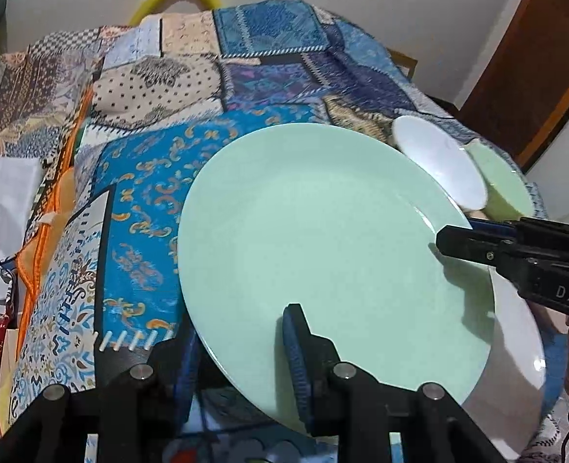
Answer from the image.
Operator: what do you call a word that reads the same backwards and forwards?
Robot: a palindrome
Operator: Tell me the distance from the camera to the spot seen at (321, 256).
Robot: Roughly 5.9 in
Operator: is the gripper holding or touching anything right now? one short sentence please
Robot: it's gripping the rim of a pale green plate.
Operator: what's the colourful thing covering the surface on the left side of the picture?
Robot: a patchwork cloth
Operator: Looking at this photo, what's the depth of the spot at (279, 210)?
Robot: Roughly 5.9 in
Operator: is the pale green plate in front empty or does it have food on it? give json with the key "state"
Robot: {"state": "empty"}
